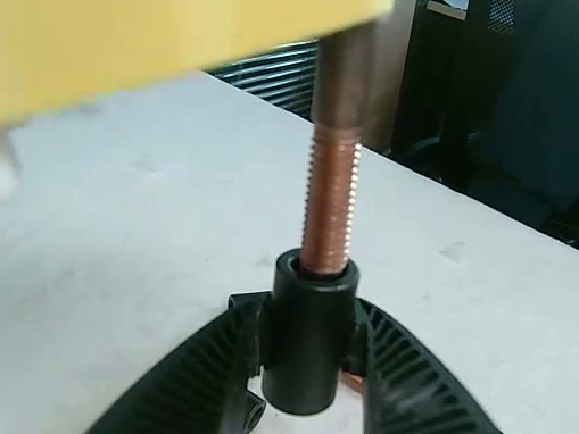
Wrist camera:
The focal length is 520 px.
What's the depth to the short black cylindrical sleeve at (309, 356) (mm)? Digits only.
119

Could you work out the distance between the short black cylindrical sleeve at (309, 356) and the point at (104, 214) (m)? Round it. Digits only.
0.27

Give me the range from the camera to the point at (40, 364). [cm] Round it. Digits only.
25

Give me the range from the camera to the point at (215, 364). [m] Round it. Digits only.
0.10

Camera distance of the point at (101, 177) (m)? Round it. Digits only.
0.40

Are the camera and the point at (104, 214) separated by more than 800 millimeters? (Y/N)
N.

